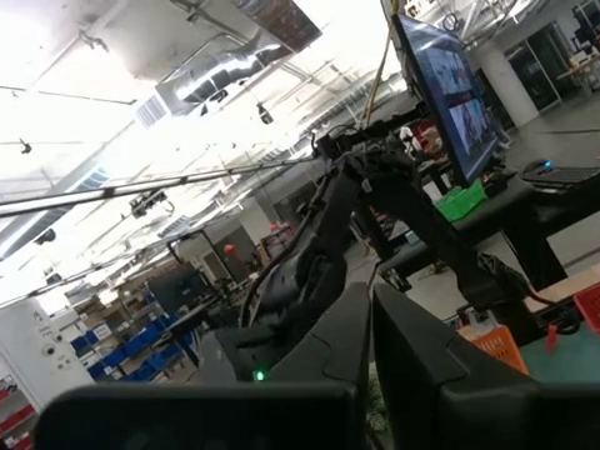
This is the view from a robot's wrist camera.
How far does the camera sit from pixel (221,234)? Around 180.6 in.
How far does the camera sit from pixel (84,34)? Around 108.6 in.
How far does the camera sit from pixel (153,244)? Around 174.1 in.
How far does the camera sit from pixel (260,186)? Around 182.2 in.
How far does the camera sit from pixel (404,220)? Around 22.2 in.
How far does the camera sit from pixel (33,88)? Around 114.2 in.
